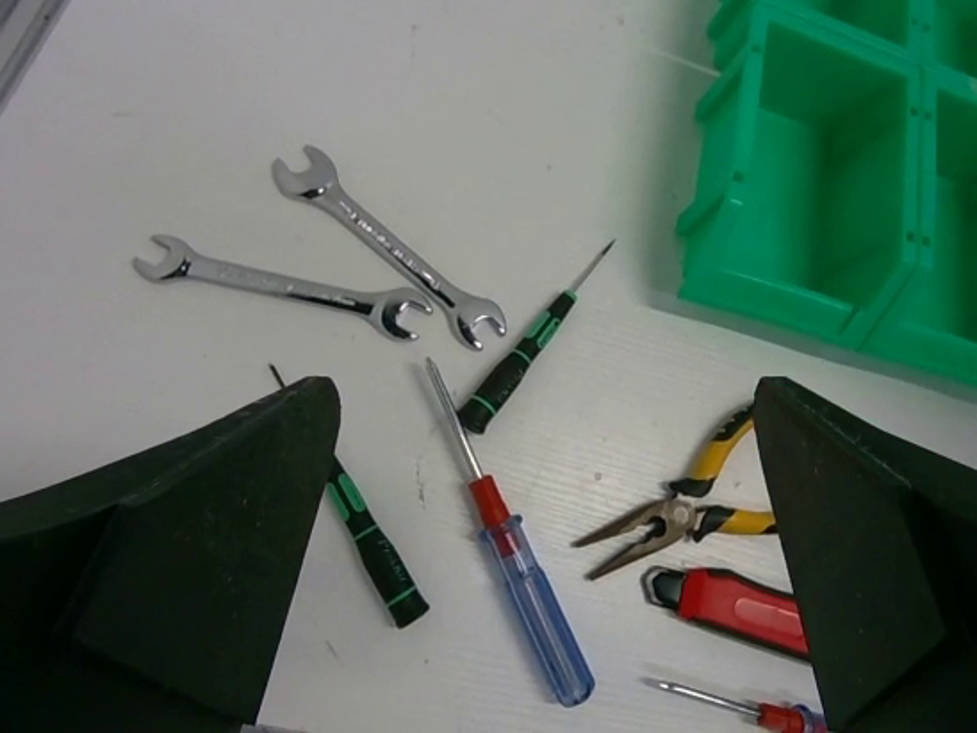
Facing the camera, which way do I nudge the green-banded screwdriver located at (x=505, y=377) so it gets nearer the red utility knife located at (x=719, y=600), my left or right?
Answer:
Left.
After trading the spots of the green-banded screwdriver located at (x=505, y=377) and the red utility knife located at (x=719, y=600), which way would the green-banded screwdriver located at (x=505, y=377) have moved in the picture, left or right?
Answer:
Right.
